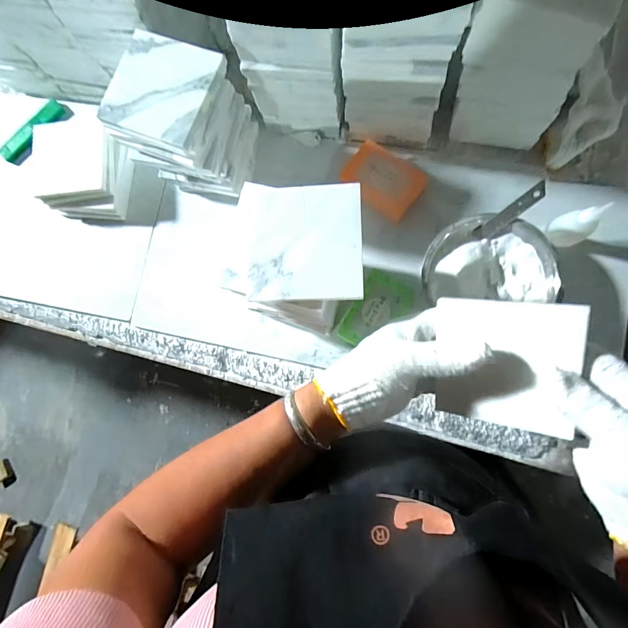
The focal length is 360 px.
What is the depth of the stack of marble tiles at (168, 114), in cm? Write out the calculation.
Opposite edges: (104, 92), (254, 161)
Real span ~ 18.9 cm
Span in pixels = sqrt((254 - 104)**2 + (161 - 92)**2) = 165 px
Depth = focal length * real span / span in pixels = 360 * 18.9 / 165 = 41.2 cm
